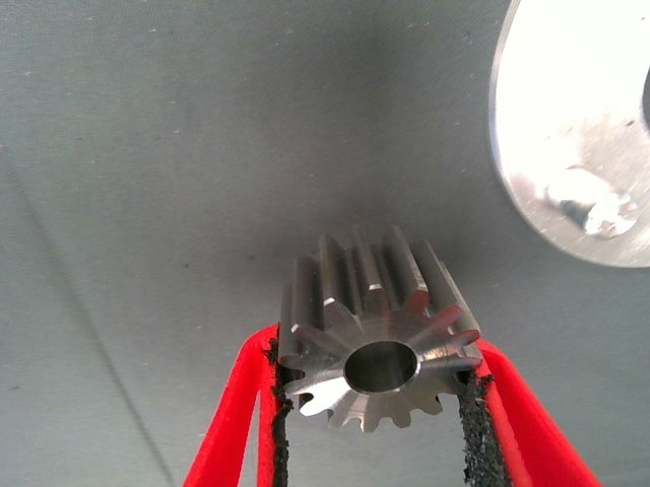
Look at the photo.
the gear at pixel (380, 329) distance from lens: 0.08 m
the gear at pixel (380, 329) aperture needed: 0.04 m
